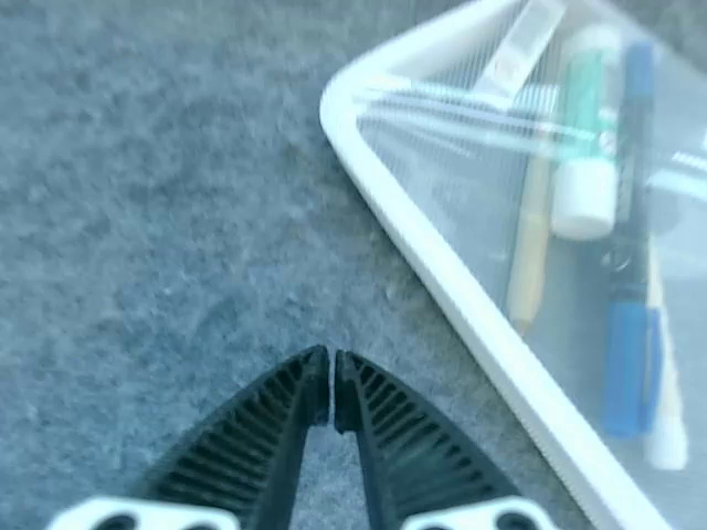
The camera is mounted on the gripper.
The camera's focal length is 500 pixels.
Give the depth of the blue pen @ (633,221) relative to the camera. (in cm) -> 18.7 cm
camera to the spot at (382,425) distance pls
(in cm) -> 10.0 cm
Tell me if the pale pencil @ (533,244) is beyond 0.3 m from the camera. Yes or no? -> No
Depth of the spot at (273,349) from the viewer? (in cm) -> 17.0 cm
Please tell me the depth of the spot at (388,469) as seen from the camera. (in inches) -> 3.5 in
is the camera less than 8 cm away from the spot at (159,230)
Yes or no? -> No
